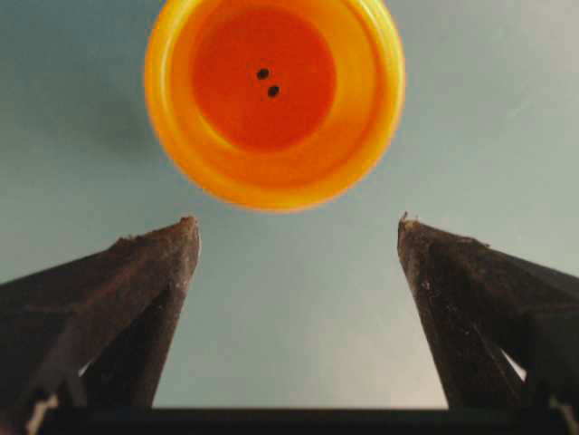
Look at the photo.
Please report the distance between the lens and point 507,227. Tell me briefly.
=> Point 507,227 lies at roughly 20.8 centimeters from the camera.
Find the distance between point 420,343 and point 170,98. Tell me briefly.
=> Point 420,343 and point 170,98 are 13.5 centimeters apart.
Depth of point 420,343 from the viewer? Tell me briefly.
=> The image puts point 420,343 at a depth of 21.4 centimeters.
Need to know the nearer one: point 365,281 or point 159,94. Use a full sentence.
=> Of point 365,281 and point 159,94, the shallower in depth is point 159,94.
